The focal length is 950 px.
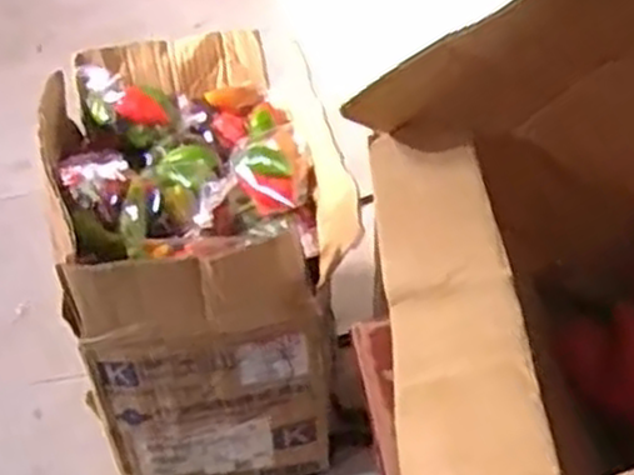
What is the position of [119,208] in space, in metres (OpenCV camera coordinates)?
(-0.214, -0.032, 1.022)

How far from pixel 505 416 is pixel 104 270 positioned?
1.761 feet

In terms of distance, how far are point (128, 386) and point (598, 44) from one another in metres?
0.666

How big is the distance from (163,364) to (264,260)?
19.0cm

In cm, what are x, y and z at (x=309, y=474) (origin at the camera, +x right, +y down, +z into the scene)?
(-1.0, 30.4, 121.6)

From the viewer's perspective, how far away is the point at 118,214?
1022 mm

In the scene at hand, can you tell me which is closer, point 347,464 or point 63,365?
point 347,464

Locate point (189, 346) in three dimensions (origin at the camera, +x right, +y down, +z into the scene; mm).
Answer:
(-134, 115, 997)

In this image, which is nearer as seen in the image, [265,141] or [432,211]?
[432,211]

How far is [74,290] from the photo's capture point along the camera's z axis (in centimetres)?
92.2

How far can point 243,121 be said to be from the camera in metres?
1.155

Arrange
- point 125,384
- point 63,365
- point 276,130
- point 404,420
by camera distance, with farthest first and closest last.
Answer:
1. point 63,365
2. point 276,130
3. point 125,384
4. point 404,420

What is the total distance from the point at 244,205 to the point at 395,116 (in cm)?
52.3

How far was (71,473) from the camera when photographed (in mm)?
1235

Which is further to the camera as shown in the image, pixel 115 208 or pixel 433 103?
pixel 115 208

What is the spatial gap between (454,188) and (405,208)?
32 mm

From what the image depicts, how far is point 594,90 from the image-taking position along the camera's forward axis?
589 millimetres

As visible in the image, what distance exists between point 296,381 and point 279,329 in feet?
0.297

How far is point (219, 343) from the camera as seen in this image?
3.279ft

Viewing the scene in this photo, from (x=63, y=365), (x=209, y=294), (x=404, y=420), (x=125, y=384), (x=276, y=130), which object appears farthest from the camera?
(x=63, y=365)

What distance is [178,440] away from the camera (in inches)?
43.55

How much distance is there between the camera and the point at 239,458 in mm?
1144

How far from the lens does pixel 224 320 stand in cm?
97.2
